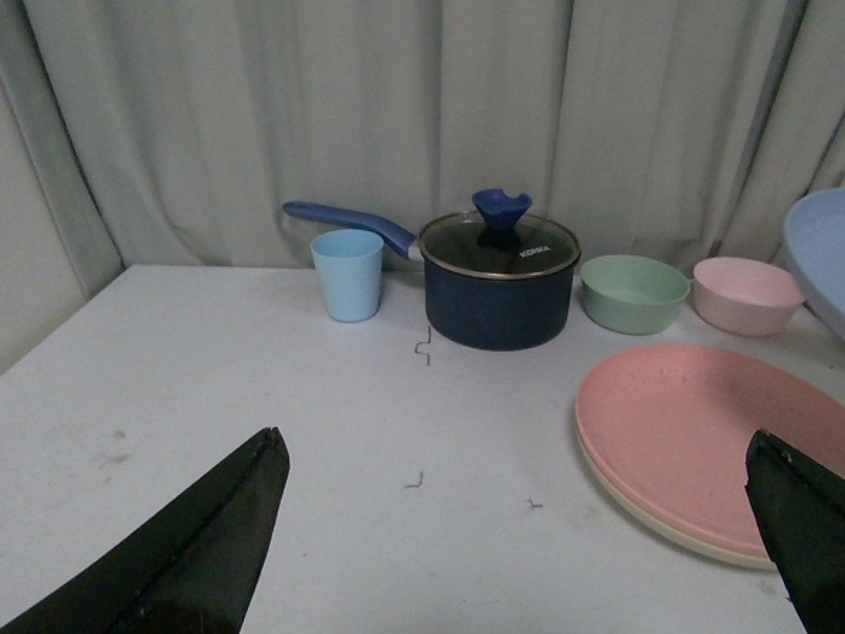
How much lateral travel brings the tool tip in line with the pink plate at (669, 413)?
[A] 17.9 cm to the right
[B] 17.9 cm to the left
[A] 17.9 cm to the right
